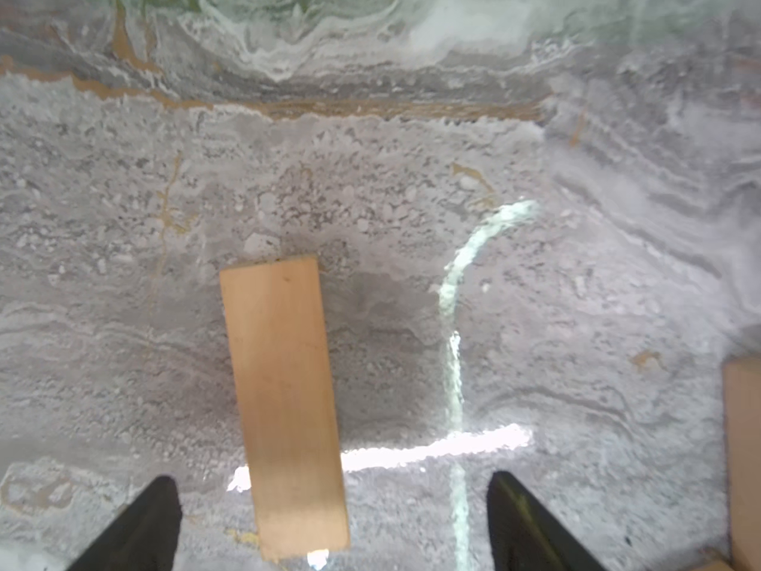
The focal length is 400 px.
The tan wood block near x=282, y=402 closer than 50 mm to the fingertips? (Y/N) Y
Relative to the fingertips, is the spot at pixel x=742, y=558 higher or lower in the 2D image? lower
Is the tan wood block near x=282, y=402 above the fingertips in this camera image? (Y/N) Y
